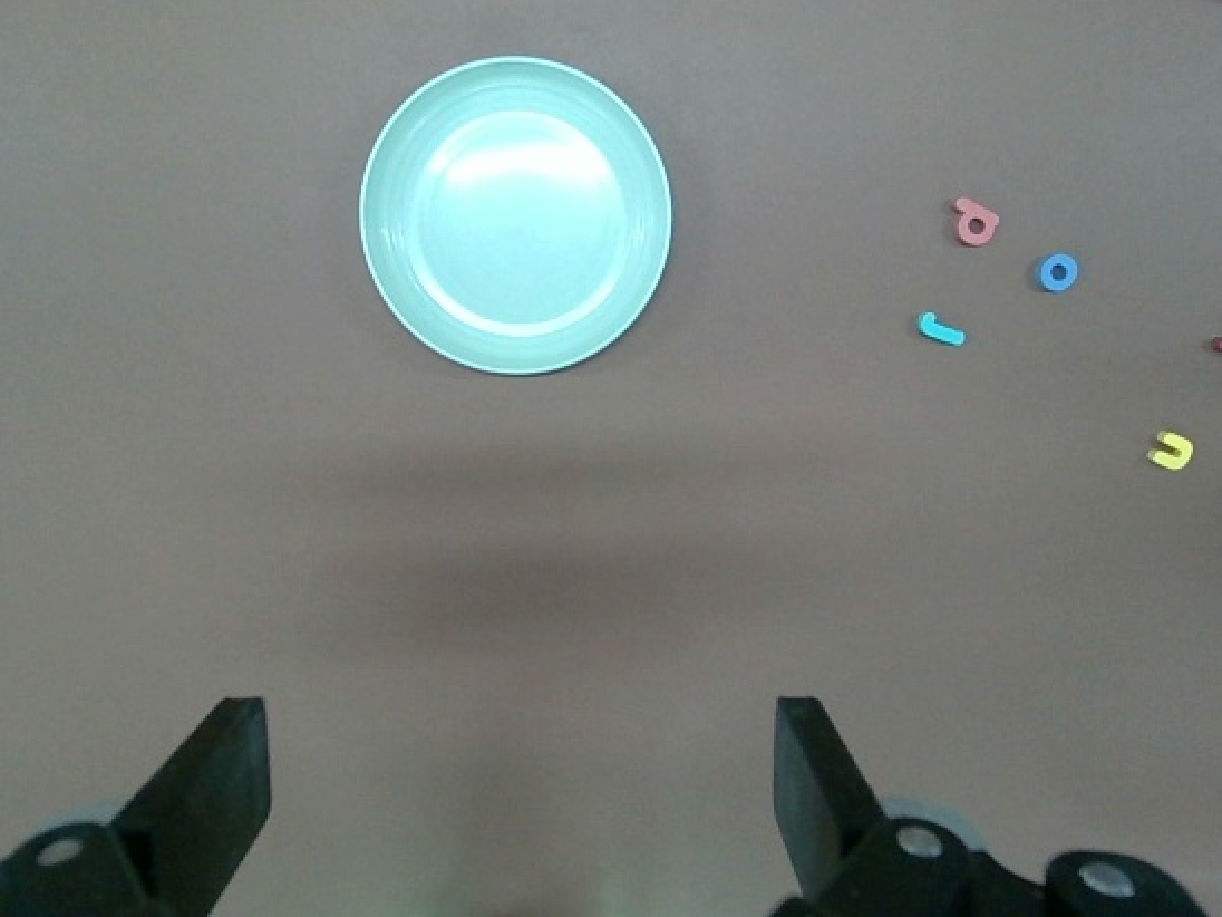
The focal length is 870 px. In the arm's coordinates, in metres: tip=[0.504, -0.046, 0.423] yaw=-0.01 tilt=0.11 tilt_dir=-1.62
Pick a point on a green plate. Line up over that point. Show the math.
Green plate: at (513, 215)
Where the gripper would land: (564, 367)
Gap right in the picture ≈ -0.031 m
Gap up in the picture ≈ 0.098 m
Picture right, in the arm's axes = (cos(yaw), sin(yaw)) = (cos(-0.01), sin(-0.01)) = (1.000, -0.010)
Picture up, in the arm's axes = (-sin(yaw), cos(yaw)) = (0.010, 1.000)
Move = gap right × picture right + gap up × picture up = -0.031 × (1.000, -0.010) + 0.098 × (0.010, 1.000) = (-0.030, 0.098) m
Goal = tip + move = (0.504, -0.046) + (-0.030, 0.098) = (0.474, 0.052) m
Length of the move = √((-0.030)² + 0.098²) = 0.102 m
Lined up to begin with (within 0.02 m)? 0.102 ≥ 0.02, so no
